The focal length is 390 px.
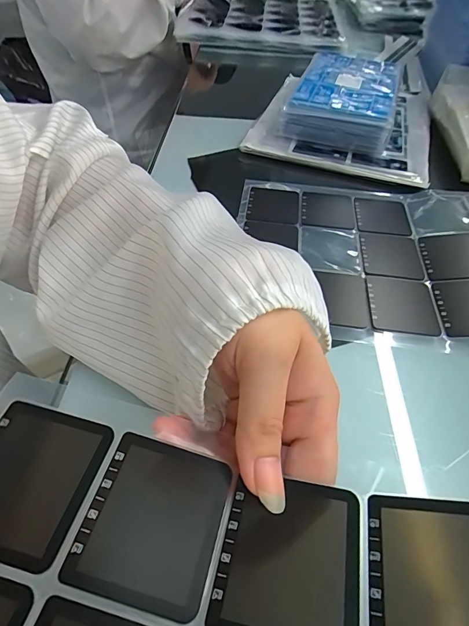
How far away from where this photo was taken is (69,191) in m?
0.279

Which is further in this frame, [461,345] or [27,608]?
[461,345]

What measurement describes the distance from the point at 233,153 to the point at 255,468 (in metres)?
0.379

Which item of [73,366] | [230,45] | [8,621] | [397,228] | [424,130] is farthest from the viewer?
[230,45]

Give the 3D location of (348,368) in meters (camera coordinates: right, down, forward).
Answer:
(0.081, 0.039, 0.273)

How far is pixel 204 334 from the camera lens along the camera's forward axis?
0.166m

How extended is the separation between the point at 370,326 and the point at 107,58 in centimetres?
66.7

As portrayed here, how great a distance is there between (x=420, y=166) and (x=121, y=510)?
0.424 m

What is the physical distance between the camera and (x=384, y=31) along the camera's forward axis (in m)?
0.786

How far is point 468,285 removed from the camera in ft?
0.996

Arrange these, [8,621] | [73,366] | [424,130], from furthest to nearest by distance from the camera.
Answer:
[424,130] > [73,366] > [8,621]

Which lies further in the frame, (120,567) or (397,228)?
(397,228)

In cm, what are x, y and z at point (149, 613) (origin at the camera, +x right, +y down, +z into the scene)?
(-2.9, 10.1, 13.1)

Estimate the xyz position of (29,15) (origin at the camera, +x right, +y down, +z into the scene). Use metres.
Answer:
(-0.396, -0.575, 0.750)

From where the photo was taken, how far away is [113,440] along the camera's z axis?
16.5 centimetres

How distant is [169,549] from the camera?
14.4 cm

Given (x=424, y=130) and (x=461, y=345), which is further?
(x=424, y=130)

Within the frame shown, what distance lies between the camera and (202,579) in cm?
14.0

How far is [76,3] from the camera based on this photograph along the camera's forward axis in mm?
625

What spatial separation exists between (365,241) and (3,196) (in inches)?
11.14

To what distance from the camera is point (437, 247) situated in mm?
340

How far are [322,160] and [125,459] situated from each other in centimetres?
36.8
